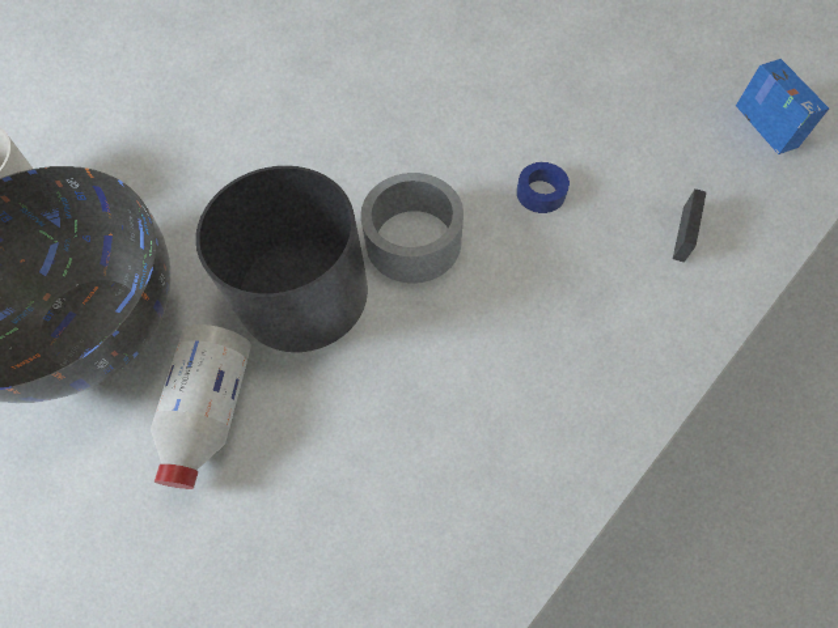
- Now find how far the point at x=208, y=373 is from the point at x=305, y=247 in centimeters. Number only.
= 17.0
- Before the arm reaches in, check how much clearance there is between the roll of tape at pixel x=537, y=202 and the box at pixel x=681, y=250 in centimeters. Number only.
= 11.6
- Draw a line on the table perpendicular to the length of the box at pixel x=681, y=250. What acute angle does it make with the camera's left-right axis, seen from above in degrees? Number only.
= 23
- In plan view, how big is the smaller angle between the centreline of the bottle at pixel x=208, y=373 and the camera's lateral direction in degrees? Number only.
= 83
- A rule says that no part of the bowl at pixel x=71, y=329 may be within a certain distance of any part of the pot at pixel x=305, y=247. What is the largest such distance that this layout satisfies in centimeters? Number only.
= 3.3
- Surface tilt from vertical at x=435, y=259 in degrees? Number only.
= 0
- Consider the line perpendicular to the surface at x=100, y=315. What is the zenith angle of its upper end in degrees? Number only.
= 0
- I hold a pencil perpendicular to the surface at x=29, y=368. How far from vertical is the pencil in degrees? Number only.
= 38
